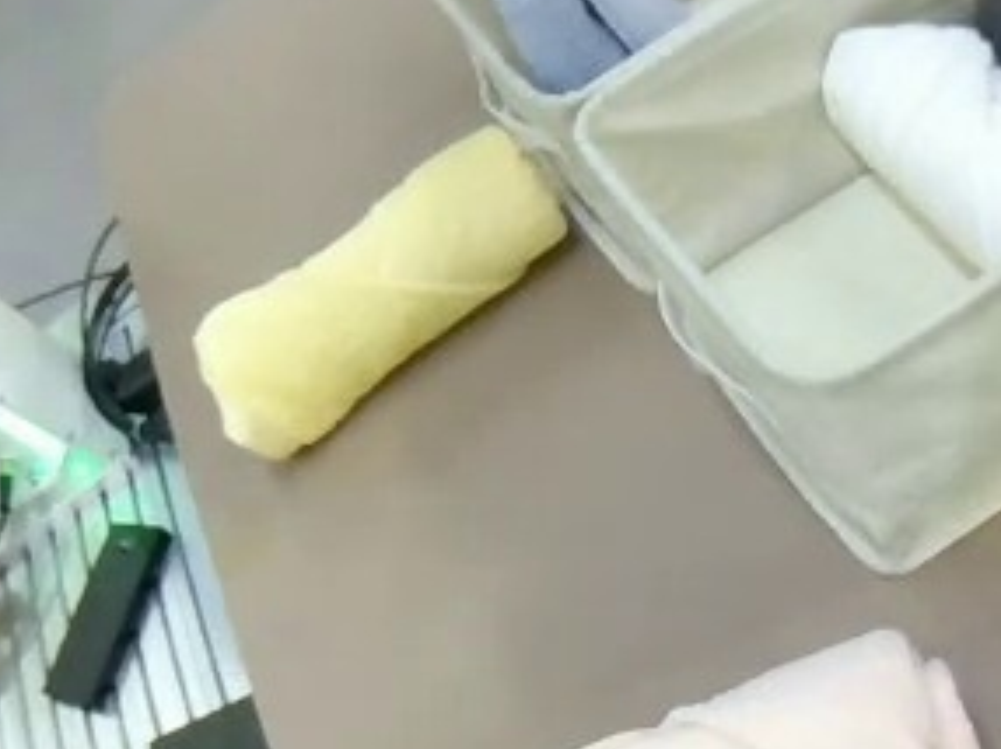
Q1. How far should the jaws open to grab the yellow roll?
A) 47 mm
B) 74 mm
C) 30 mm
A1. B

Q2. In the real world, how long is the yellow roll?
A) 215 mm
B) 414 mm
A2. A

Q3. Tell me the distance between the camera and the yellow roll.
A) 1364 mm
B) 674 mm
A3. B

